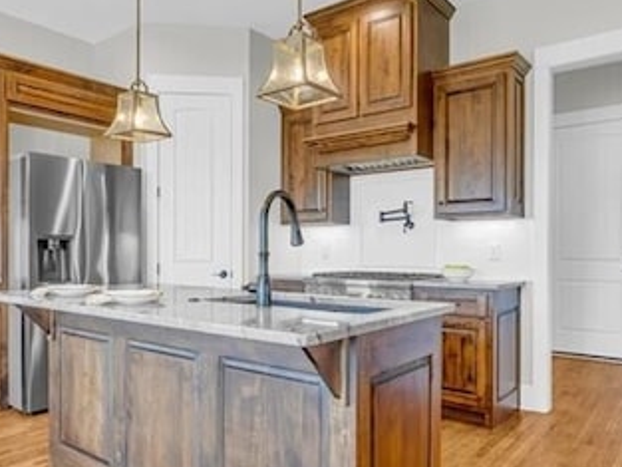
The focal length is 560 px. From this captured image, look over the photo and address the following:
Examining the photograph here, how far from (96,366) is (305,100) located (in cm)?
144

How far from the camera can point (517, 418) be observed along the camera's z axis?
3.72 metres

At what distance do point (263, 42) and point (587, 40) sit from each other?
257 cm

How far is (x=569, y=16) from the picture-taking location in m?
3.92

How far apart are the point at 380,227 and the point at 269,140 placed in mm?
1243

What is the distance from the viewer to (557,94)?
5791mm

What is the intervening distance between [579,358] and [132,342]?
4.77 meters

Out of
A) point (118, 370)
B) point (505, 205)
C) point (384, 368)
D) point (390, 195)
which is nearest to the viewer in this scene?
point (384, 368)

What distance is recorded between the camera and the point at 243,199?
470cm

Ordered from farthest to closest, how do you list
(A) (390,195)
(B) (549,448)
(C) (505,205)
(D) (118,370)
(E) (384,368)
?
1. (A) (390,195)
2. (C) (505,205)
3. (B) (549,448)
4. (D) (118,370)
5. (E) (384,368)

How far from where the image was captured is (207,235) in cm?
468

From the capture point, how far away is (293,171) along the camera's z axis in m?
4.82

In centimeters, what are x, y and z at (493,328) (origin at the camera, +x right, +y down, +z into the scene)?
(112, 60, 350)

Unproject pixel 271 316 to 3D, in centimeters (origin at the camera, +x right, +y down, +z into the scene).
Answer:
(-13, 27, 175)

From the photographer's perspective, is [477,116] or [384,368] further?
[477,116]

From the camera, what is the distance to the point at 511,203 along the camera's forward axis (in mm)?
3824

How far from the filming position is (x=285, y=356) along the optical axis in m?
1.70

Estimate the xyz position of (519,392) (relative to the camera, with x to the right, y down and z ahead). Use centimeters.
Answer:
(143, 110, 390)

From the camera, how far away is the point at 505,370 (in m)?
3.67

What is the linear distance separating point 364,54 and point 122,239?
230 cm

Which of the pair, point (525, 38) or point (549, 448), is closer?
point (549, 448)

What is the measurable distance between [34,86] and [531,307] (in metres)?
3.83

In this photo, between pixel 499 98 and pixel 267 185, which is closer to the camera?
pixel 499 98
